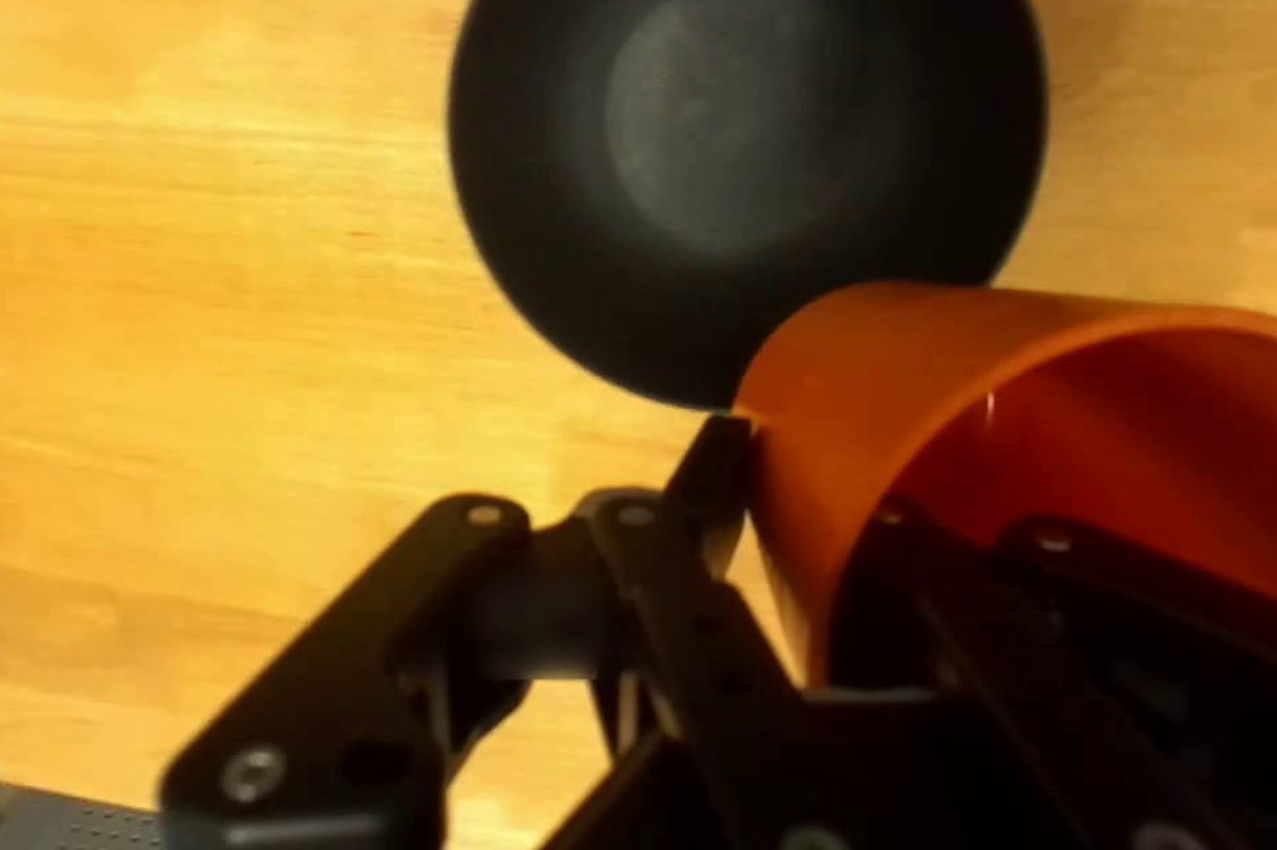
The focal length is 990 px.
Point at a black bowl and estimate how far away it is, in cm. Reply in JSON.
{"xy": [748, 94], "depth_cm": 34.2}
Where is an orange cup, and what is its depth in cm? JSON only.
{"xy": [1179, 424], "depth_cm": 16.0}
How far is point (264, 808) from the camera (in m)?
0.080
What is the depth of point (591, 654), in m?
0.119
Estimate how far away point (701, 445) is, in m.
0.153
